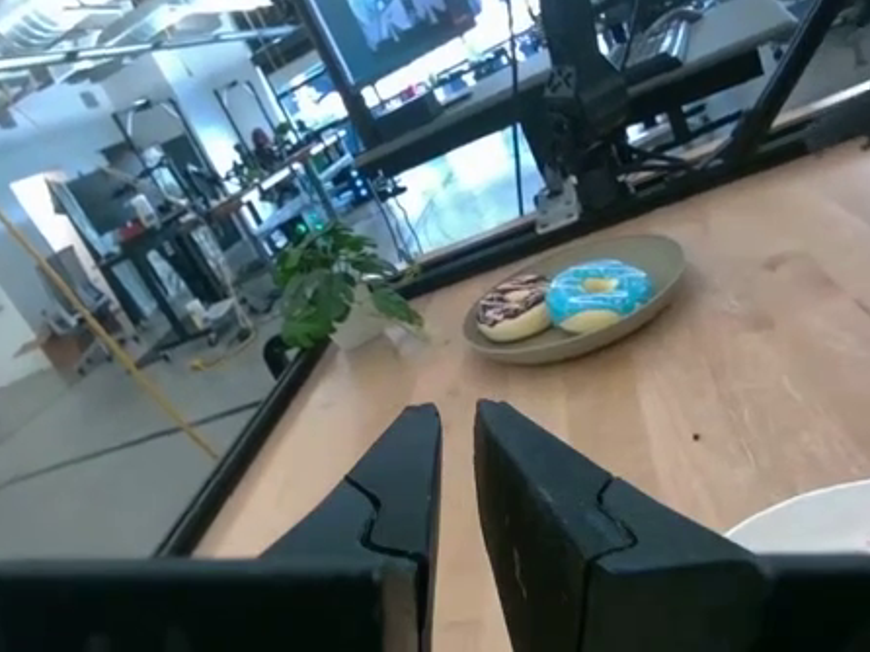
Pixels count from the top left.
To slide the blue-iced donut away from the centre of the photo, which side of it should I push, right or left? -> left
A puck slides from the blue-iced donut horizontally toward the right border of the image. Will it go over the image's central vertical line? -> no
